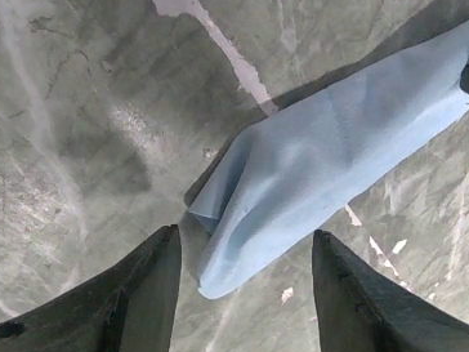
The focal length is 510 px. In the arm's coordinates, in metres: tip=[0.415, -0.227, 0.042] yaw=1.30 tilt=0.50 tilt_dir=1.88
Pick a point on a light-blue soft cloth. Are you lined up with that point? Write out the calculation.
Light-blue soft cloth: pixel (300, 163)
Spot straight below the gripper: (229, 202)
Error right in the picture ≈ 0.023 m
Error up in the picture ≈ 0.012 m
Picture right, in the arm's axes = (cos(yaw), sin(yaw)) = (cos(1.30), sin(1.30)) = (0.267, 0.964)
Picture up, in the arm's axes = (-sin(yaw), cos(yaw)) = (-0.964, 0.267)
Move = error right × picture right + error up × picture up = 0.023 × (0.267, 0.964) + 0.012 × (-0.964, 0.267) = (-0.005, 0.025) m
New position = tip + move = (0.415, -0.227) + (-0.005, 0.025) = (0.410, -0.202) m
Distance to move = √((-0.005)² + 0.025²) = 0.025 m
Lined up (within 0.02 m)? 0.025 ≥ 0.02, so no
